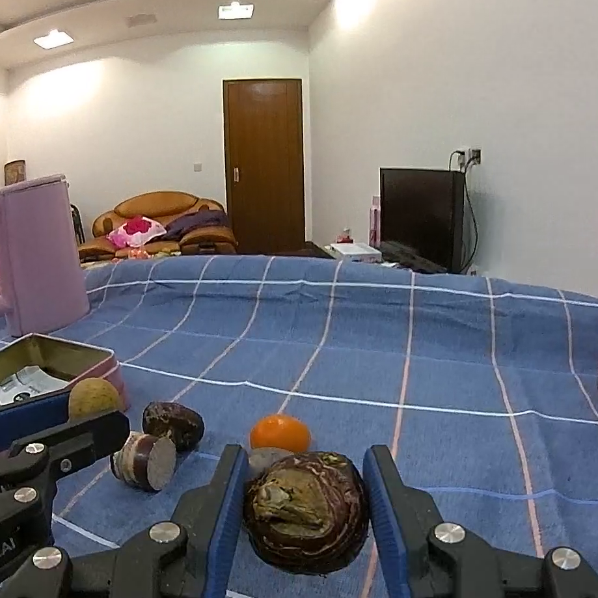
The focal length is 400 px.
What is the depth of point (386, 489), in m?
0.095
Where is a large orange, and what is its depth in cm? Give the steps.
Location: (278, 431)
Edge pixels: (251, 430), (310, 435)
Span in the image = sqrt((310 - 251)^2 + (435 - 430)^2) = 59 px
Physical span ≈ 3.6 cm
Distance from the camera = focal length * physical span / span in the image = 400 * 3.6 / 59 = 24.4 cm
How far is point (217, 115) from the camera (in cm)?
372.7
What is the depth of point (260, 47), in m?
3.487
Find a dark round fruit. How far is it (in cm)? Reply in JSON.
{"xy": [169, 420], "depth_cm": 24.4}
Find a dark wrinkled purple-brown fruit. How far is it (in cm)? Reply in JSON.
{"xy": [306, 511], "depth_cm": 9.8}
